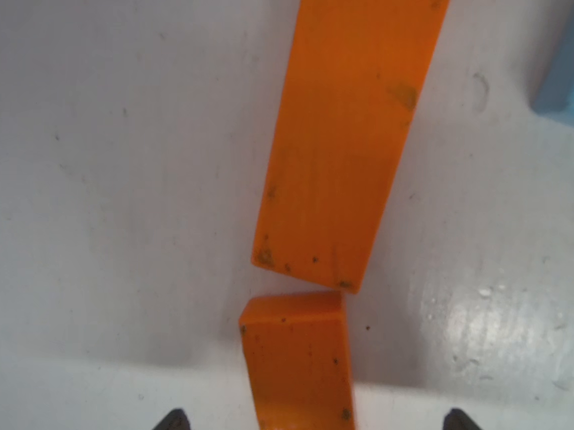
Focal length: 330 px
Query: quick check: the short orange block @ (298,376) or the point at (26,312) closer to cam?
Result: the short orange block @ (298,376)
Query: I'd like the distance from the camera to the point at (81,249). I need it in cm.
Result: 10.5 cm
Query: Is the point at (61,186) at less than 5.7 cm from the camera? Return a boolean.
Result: false
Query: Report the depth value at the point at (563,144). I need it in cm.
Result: 7.9 cm
